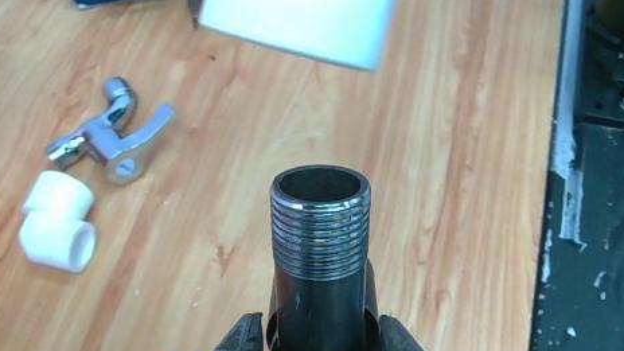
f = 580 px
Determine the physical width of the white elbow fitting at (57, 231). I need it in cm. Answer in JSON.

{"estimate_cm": 4.6}

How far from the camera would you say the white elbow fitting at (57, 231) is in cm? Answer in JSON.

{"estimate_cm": 36.6}

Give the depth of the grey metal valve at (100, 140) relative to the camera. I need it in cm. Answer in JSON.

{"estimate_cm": 40.7}

